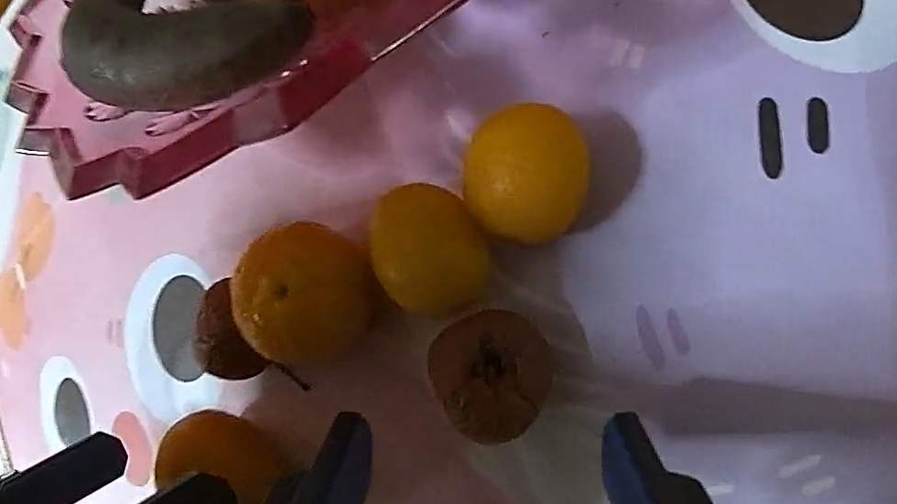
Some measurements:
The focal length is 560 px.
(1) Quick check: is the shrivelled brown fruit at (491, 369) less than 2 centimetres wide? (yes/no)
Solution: No.
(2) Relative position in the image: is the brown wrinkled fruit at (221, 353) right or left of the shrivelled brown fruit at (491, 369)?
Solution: left
